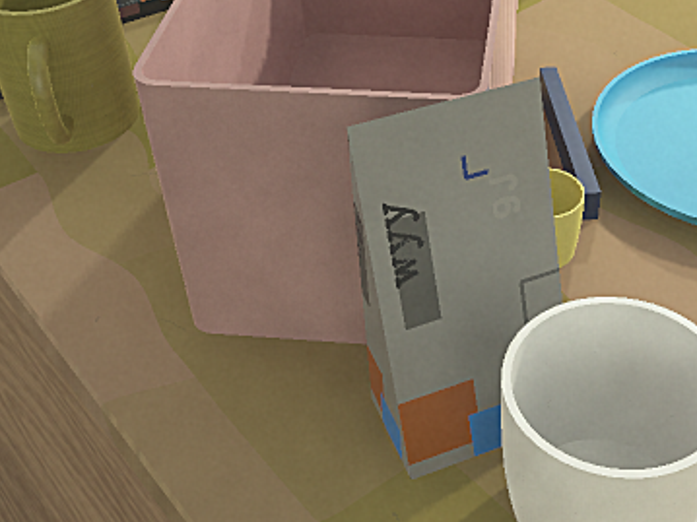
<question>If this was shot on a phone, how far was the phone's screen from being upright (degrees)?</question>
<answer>43°</answer>
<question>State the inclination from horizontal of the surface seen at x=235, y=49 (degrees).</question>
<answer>90°</answer>
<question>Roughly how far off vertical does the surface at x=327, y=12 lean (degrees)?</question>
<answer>0°</answer>
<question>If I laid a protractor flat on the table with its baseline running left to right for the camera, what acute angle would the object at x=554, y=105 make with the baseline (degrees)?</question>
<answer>87°</answer>
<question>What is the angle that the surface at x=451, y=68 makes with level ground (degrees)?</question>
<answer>0°</answer>
